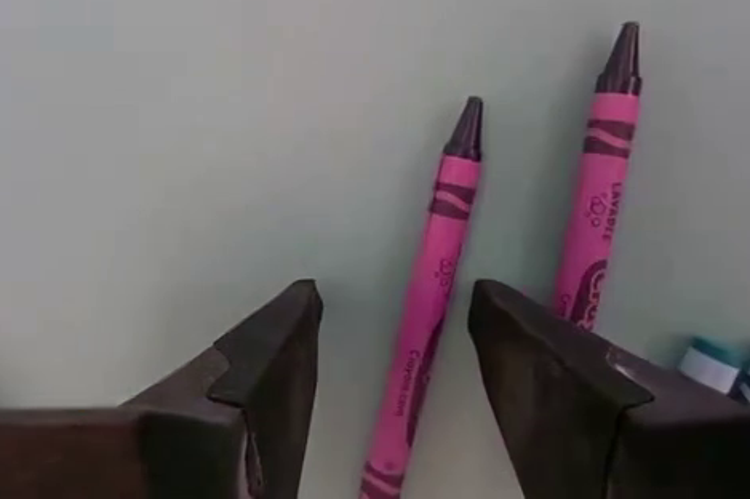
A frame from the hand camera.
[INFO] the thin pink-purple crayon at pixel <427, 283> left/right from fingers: right by 5 millimetres
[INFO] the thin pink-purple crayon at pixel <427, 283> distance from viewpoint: 98 millimetres
